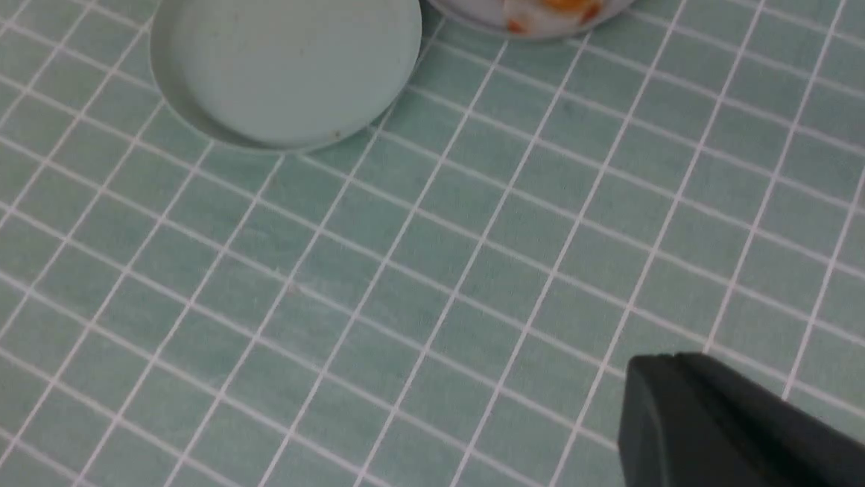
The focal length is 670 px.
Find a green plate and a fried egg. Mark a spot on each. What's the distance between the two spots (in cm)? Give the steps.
Green plate: at (287, 38), depth ~ 48.7 cm
Fried egg: at (532, 19), depth ~ 46.5 cm
Difference in the image plane ~ 17.2 cm
Depth difference = 48.7 - 46.5 = 2.2 cm
Straight-line distance = sqrt(difference in the image plane**2 + depth difference**2) = sqrt(17.2**2 + 2.2**2) = 17.3 cm
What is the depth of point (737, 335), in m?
0.399
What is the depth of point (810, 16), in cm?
46.9
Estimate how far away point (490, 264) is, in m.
0.425
